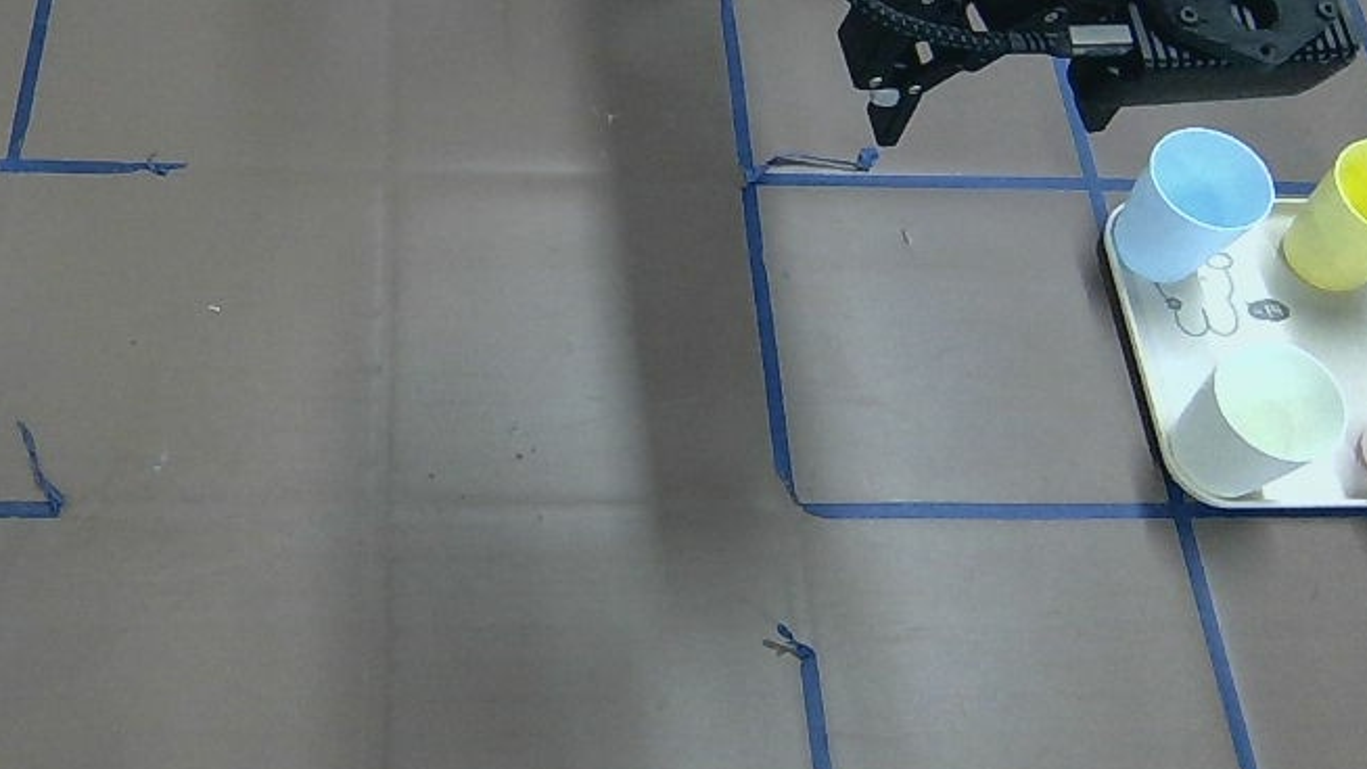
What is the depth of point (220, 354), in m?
0.901
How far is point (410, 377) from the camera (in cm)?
89.9
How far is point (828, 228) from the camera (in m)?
0.967
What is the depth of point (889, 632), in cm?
83.2
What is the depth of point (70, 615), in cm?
81.6
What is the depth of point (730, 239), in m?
0.959
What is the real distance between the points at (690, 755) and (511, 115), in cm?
43.8
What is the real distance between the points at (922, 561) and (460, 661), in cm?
27.9
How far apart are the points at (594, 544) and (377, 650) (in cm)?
13.9
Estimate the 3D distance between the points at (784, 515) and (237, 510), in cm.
32.3
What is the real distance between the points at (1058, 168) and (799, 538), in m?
0.342
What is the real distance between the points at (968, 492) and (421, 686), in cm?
34.8
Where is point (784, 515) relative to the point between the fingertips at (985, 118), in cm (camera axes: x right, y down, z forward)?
-3.7, 20.6, 24.8
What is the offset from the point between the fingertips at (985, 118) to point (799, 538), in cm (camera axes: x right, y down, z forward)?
-3.0, 21.8, 23.9
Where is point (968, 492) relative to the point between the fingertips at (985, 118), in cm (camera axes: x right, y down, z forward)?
7.6, 19.4, 25.9
